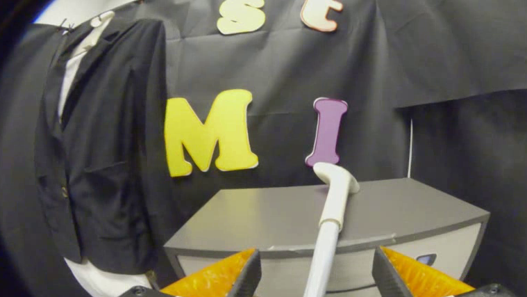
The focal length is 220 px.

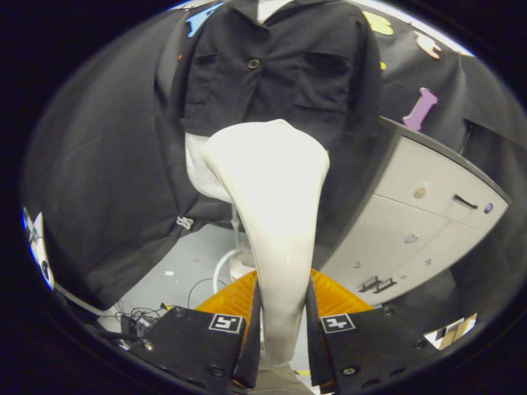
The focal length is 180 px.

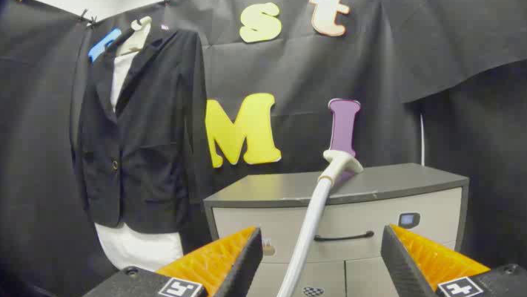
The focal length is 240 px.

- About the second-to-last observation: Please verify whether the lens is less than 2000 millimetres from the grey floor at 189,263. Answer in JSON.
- {"result": true}
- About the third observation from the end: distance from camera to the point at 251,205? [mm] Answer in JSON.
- {"result_mm": 444}
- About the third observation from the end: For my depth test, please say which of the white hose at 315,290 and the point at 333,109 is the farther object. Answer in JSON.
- {"result": "point at 333,109"}
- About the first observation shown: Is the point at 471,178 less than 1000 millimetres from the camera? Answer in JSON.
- {"result": true}
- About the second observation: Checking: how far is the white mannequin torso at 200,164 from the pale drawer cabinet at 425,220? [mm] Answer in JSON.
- {"result_mm": 587}
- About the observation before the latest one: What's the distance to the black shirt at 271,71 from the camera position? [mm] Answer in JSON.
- {"result_mm": 260}
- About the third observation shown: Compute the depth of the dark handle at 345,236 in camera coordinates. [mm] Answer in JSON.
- {"result_mm": 402}
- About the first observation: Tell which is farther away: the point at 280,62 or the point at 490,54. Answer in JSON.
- {"result": "point at 280,62"}
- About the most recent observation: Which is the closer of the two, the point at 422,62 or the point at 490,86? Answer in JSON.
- {"result": "point at 490,86"}
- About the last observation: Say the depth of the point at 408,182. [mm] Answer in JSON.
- {"result_mm": 407}
